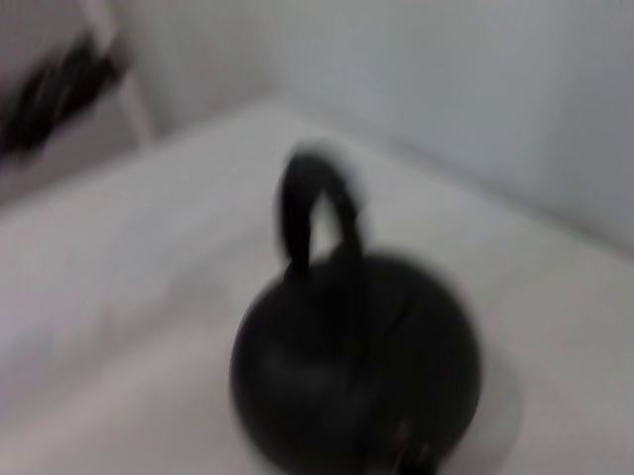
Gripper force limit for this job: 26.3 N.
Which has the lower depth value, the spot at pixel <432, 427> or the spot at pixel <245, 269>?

The spot at pixel <432, 427>

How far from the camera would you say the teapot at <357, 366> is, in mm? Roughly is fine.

249 millimetres

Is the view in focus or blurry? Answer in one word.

Blurry

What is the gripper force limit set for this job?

The gripper force limit is 26.3 N.

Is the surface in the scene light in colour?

Yes, the surface is a pale, whitish colour.

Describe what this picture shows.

A round black object with a looped handle, possibly a teapot, is in the foreground, with another dark shape at the upper left.

